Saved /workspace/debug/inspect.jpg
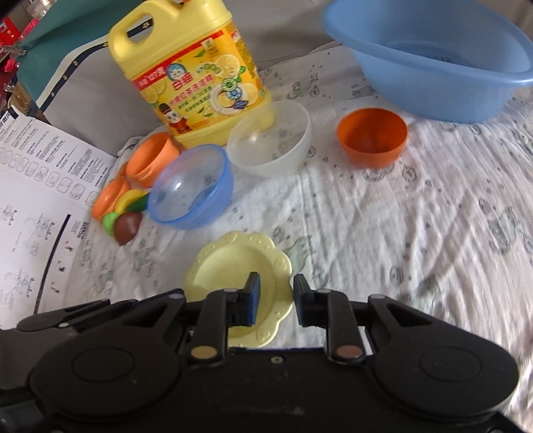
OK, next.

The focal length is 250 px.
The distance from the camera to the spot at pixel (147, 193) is 319mm.
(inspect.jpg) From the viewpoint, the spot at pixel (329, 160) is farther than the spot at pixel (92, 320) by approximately 119mm.
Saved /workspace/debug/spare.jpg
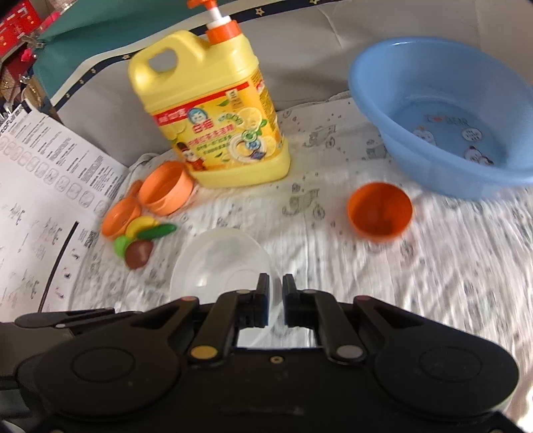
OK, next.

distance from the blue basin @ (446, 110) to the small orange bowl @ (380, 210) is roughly 228mm
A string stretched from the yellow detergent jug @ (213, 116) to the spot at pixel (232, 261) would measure 168mm.
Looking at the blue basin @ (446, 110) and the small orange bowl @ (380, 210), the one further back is the blue basin.
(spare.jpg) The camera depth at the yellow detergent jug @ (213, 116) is 252mm.
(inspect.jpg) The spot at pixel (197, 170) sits 289mm from the camera.
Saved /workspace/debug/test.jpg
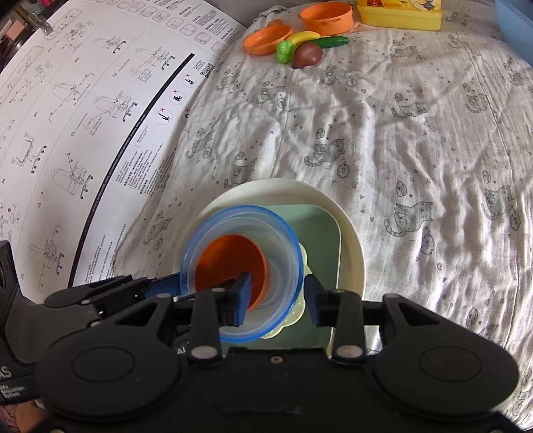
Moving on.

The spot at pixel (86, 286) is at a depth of 156mm.
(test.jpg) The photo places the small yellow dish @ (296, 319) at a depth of 184mm.
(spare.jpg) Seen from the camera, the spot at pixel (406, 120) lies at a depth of 303mm.
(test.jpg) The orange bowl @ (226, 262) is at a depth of 166mm.
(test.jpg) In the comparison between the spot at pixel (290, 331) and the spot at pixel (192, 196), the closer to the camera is the spot at pixel (290, 331).
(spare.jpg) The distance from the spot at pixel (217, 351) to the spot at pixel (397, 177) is 279mm.
